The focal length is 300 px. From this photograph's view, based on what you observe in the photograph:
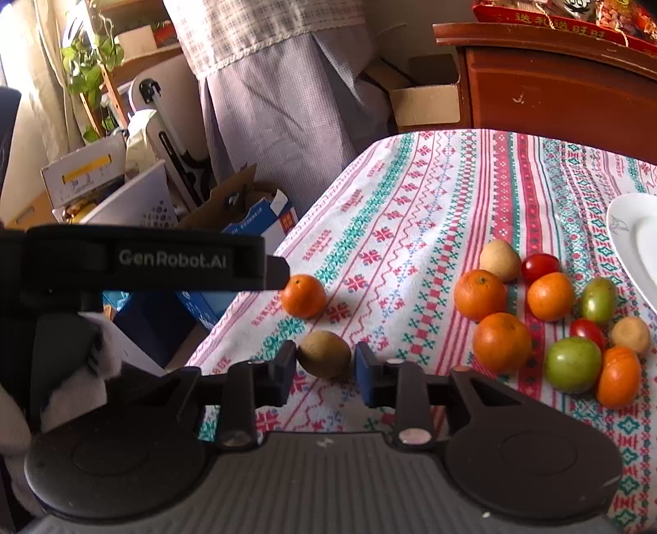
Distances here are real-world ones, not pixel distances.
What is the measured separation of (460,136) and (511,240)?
0.610ft

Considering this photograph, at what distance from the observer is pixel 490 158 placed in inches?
11.77

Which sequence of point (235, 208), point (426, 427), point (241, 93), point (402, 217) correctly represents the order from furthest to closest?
point (235, 208), point (241, 93), point (402, 217), point (426, 427)

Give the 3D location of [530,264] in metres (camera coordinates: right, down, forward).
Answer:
(0.135, -0.008, 0.168)

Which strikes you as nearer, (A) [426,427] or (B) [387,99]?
(A) [426,427]

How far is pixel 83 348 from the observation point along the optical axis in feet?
0.309

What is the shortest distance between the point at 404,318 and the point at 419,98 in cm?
44.0

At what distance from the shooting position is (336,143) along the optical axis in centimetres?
49.0

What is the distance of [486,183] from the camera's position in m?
0.272

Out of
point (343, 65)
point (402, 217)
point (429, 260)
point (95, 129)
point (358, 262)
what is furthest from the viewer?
point (95, 129)

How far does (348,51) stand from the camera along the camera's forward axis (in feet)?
1.362

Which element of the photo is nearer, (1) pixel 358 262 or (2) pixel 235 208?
(1) pixel 358 262

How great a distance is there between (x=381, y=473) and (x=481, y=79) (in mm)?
403

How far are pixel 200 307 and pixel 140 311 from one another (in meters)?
0.193

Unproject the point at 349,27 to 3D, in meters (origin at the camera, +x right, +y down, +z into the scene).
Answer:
(0.046, -0.449, 0.415)

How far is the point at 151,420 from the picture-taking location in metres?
0.056

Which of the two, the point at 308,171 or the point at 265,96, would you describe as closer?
the point at 265,96

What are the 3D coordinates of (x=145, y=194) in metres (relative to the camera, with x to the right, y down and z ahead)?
(-0.350, -0.160, 0.510)

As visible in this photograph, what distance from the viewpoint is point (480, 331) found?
0.459ft

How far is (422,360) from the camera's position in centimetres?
15.8

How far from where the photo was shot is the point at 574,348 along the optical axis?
10.8cm

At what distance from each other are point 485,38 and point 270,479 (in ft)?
1.324

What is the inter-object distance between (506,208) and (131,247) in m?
0.272
